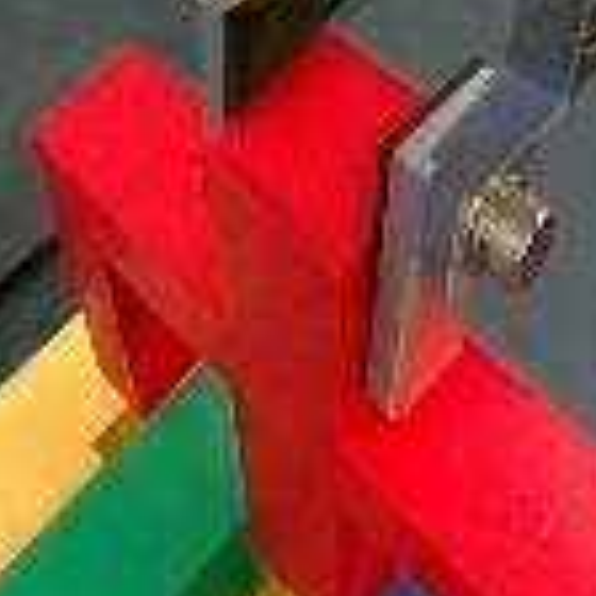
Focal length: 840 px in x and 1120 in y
(1) Please compare pixel (162, 577) and pixel (524, 545) and say which is nearer to the camera.
Solution: Pixel (524, 545).
(2) Please compare pixel (375, 7) and pixel (34, 188) and say which is nearer to the camera.
Solution: Pixel (34, 188).
(3) Please compare pixel (332, 183) and pixel (226, 439) and say which is nearer to the camera.
Solution: Pixel (332, 183).
(4) Tell me if pixel (29, 321) is beyond 0.2 m from the camera.
Solution: Yes.
(5) How far does pixel (375, 7) sit from pixel (524, 545)?
Solution: 0.378 m.
(6) Find the real distance, not the image one, between pixel (332, 183) and pixel (29, 321).
Solution: 0.256 m.
(7) How far is pixel (226, 439) from pixel (34, 188)?
Solution: 0.184 m.
